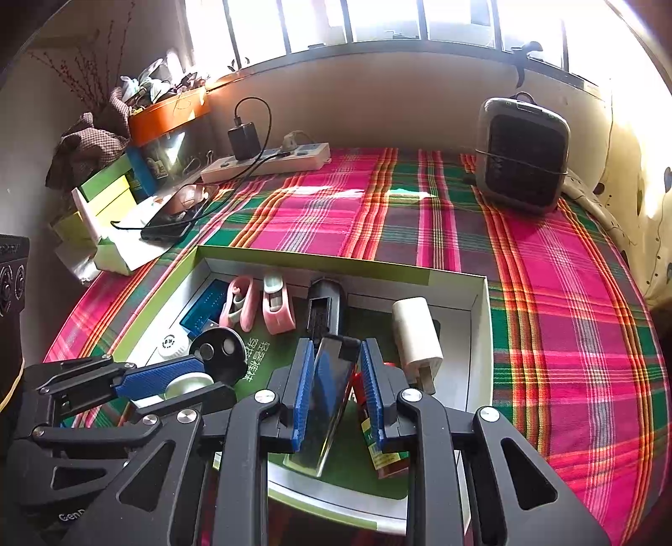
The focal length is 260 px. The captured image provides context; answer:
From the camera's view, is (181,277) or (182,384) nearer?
(182,384)

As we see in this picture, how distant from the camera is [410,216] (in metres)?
0.26

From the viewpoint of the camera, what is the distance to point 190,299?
0.22 meters

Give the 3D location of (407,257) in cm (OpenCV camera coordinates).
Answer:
(6.4, -2.2, 22.0)

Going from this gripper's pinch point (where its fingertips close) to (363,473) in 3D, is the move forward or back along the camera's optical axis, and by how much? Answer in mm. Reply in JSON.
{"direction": "back", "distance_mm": 20}

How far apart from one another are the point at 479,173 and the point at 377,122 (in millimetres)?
257

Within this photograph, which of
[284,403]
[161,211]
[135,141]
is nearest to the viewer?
[284,403]

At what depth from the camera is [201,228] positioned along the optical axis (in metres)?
0.31

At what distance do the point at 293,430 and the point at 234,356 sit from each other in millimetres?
95

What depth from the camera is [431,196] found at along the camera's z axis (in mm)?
285

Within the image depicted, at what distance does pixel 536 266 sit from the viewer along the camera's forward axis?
18.9 centimetres

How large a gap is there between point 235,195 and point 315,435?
363 millimetres

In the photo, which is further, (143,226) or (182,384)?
(143,226)

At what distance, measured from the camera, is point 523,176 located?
220 millimetres

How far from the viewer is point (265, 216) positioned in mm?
302

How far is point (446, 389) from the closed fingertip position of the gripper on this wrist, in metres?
0.07

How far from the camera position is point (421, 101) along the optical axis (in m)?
0.37

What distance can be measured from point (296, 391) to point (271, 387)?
0.01m

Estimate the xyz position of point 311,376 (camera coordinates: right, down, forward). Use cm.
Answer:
(-1.0, 4.0, 10.3)

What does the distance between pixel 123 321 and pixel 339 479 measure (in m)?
0.27

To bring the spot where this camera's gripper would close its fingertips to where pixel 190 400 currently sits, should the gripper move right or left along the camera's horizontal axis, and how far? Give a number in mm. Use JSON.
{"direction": "left", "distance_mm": 67}

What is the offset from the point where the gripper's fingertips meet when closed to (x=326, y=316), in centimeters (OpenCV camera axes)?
(-0.6, -1.6, 2.8)

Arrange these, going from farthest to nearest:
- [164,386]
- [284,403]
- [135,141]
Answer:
[135,141] → [164,386] → [284,403]

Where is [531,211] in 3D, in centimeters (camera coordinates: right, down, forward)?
(24.3, -8.7, 24.2)

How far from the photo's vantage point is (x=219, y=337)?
0.501 feet

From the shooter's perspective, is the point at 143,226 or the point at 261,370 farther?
the point at 143,226

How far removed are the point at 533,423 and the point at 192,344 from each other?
0.735 ft
